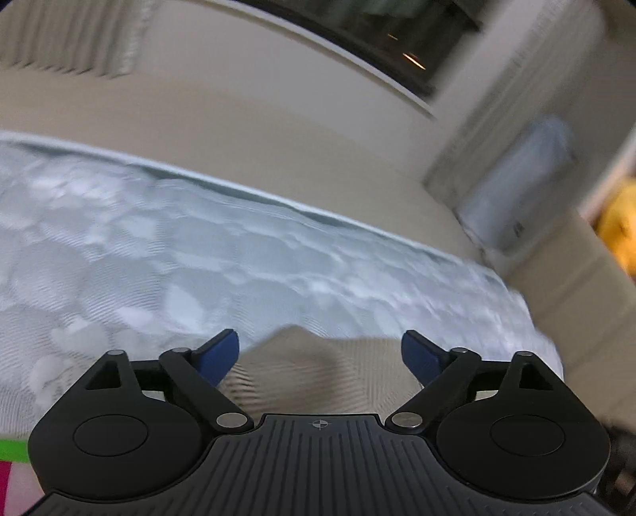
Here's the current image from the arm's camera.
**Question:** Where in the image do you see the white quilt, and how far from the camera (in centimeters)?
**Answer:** (x=198, y=258), 26.4 centimeters

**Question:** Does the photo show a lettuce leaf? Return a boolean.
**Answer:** False

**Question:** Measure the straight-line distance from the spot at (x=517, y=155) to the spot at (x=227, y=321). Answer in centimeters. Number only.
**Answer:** 152.5

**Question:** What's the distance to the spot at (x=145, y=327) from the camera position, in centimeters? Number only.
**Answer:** 19.1

